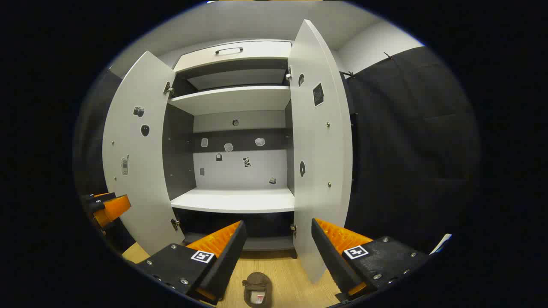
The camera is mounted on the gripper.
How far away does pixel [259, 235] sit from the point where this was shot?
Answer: 50.1 centimeters
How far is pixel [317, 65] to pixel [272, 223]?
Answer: 70.9 centimeters
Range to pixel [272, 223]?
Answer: 60.4 centimeters
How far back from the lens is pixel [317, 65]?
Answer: 18.8 centimeters
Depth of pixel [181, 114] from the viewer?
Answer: 49.9 centimeters
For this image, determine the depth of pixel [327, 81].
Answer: 16.8 centimeters
